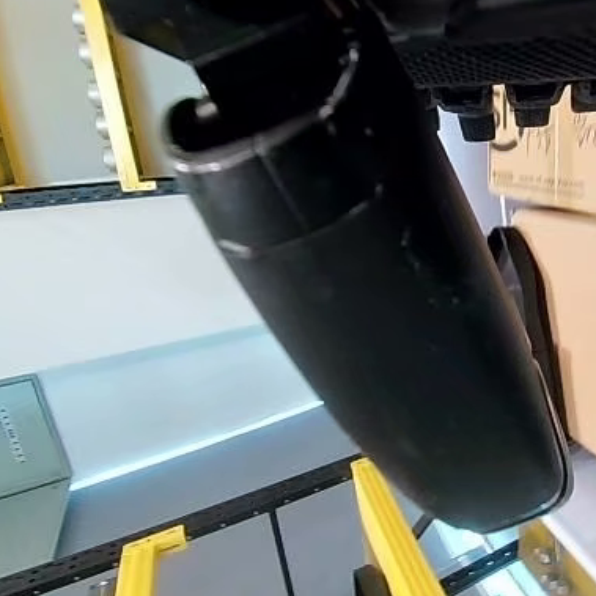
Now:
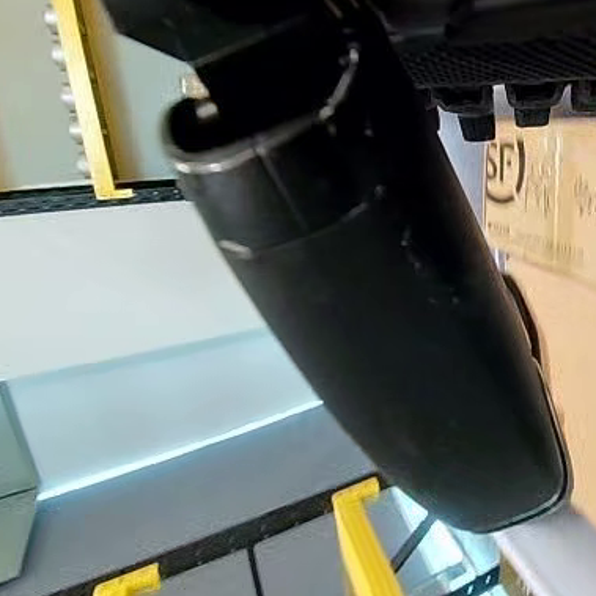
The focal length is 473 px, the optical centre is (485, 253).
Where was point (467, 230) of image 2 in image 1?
on the gripper
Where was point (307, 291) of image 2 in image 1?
on the gripper
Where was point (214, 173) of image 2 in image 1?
on the gripper
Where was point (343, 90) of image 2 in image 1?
on the gripper
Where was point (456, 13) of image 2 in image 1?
on the gripper
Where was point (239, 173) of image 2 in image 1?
on the gripper
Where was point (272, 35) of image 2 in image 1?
on the gripper
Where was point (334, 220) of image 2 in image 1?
on the gripper
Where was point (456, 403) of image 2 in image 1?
on the gripper
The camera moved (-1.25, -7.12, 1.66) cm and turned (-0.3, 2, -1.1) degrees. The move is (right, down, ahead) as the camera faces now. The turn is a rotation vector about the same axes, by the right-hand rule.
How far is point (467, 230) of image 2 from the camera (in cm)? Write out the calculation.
In image 1: it moves with the camera, so can't triangulate
Estimated depth: about 7.0 cm
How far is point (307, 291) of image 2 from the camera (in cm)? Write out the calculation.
In image 1: it moves with the camera, so can't triangulate
Estimated depth: about 6.1 cm
